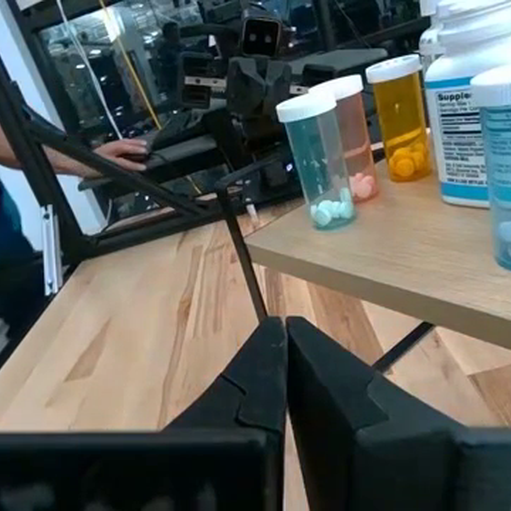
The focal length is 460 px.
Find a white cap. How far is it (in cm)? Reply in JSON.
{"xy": [314, 104], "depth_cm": 21.6}
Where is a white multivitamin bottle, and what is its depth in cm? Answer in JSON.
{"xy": [497, 33], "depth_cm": 16.3}
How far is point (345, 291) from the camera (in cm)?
19.4
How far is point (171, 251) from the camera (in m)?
0.715
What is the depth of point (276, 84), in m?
0.515
